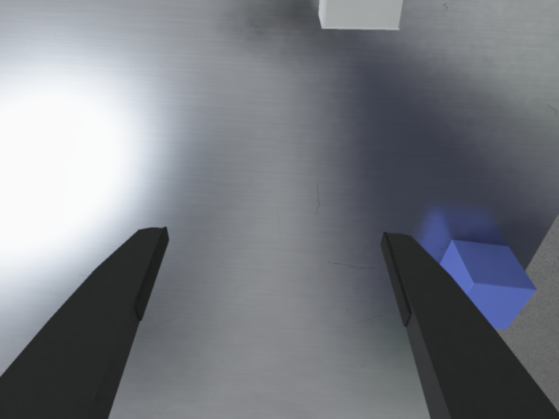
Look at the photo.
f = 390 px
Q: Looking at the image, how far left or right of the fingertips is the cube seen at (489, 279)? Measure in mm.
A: right by 137 millimetres
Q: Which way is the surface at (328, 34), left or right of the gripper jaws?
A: right
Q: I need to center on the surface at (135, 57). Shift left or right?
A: left
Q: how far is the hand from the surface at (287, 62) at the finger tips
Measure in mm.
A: about 128 millimetres
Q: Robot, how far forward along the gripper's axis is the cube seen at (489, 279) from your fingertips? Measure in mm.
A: about 82 millimetres
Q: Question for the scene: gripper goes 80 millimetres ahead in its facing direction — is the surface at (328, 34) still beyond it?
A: yes
